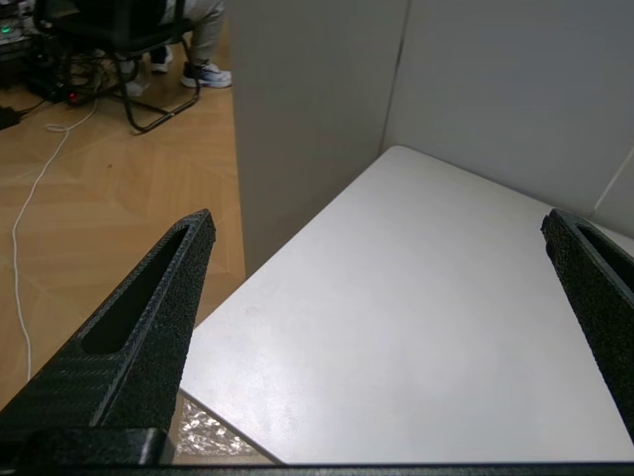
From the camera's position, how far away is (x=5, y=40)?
2.382m

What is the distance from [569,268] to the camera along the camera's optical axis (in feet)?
0.360

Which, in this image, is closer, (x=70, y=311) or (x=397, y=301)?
(x=397, y=301)

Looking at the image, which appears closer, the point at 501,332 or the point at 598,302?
the point at 598,302

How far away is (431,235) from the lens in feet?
2.098

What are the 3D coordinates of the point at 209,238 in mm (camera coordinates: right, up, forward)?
(-30, 0, 124)

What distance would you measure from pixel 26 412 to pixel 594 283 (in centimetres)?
11.6

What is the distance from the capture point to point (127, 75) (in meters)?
2.531

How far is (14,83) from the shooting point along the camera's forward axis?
2.538 meters

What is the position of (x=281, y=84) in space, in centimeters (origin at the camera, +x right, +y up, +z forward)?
(-7.6, 33.3, 92.8)

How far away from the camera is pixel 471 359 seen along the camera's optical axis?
1.610ft

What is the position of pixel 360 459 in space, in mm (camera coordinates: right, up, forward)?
(43, -214, 410)

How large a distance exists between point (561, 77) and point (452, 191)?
237mm

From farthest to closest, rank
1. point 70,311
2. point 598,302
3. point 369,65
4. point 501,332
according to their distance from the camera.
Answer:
1. point 70,311
2. point 369,65
3. point 501,332
4. point 598,302

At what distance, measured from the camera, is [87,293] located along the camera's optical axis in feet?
5.057

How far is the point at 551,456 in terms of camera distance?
1.361ft

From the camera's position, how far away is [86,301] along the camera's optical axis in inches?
59.77

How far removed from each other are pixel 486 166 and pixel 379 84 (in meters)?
0.251

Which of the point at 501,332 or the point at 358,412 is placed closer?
the point at 358,412

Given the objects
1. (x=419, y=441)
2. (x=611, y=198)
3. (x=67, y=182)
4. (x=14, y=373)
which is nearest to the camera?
(x=419, y=441)

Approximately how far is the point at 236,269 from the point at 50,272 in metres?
0.663

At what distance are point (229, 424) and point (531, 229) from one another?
52.6cm

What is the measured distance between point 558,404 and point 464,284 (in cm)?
18.2
